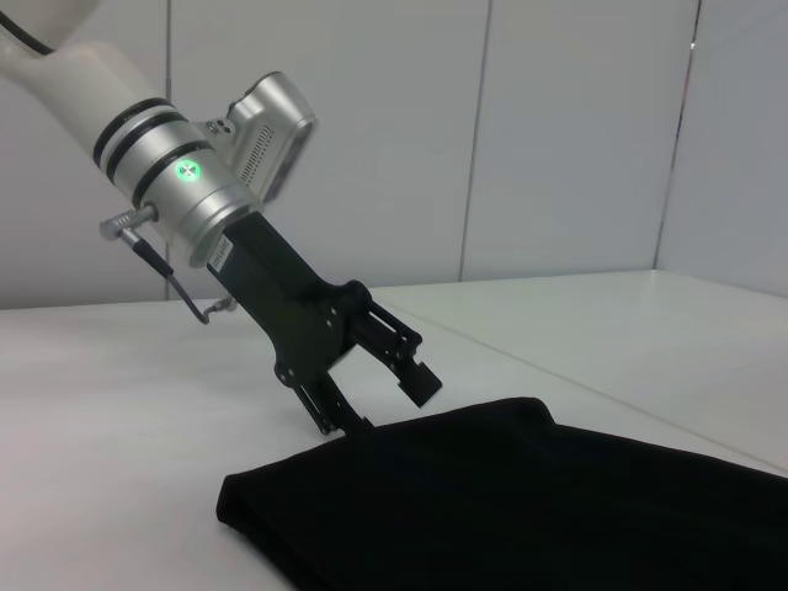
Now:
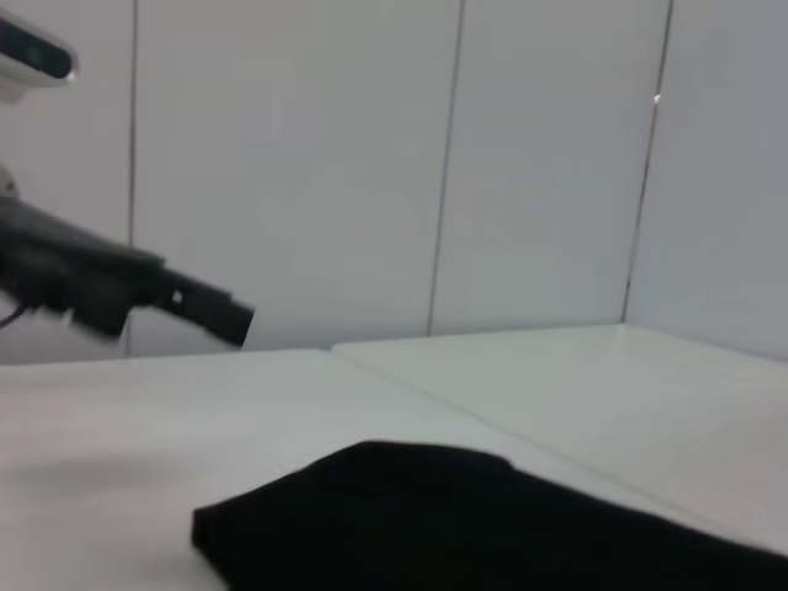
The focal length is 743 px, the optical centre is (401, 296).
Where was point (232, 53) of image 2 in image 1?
out of view
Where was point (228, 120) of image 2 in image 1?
[260, 64]
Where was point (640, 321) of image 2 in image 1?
[673, 267]
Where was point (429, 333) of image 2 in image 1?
[460, 277]
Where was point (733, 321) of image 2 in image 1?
[767, 265]
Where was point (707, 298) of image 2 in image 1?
[741, 242]
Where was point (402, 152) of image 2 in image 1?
[433, 95]
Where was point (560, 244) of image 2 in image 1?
[592, 189]
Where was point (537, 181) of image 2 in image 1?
[569, 125]
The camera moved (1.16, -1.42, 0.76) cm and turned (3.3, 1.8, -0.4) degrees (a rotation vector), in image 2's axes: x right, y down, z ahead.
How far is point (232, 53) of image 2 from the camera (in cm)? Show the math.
Same point in image 1: out of view, so can't triangulate
Depth ~ 81.9 cm
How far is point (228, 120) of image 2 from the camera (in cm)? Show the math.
Same point in image 1: (260, 64)
Lens distortion: small
With the camera's turn undone = (260, 64) rotated by (-3.3, -1.8, 0.4) degrees = (240, 108)
Disparity in x = 240 - 228 = 12 px
Pixels from centre = 240 - 401 = -161 px
Depth = (focal length * move right - pixels from centre * move ahead) / disparity = (743 * 1.16 - (-161) * 0.76) / 12 = (861.88 - (-122.36)) / 12 = 984.24 / 12 = 82.0 cm
